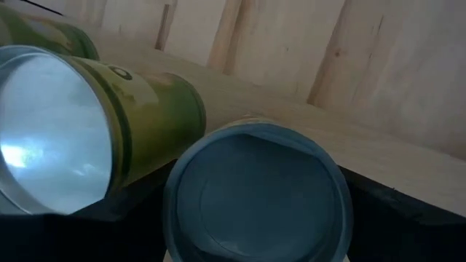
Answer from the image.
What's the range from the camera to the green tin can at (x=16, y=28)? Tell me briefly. Estimated at 12.9 cm.
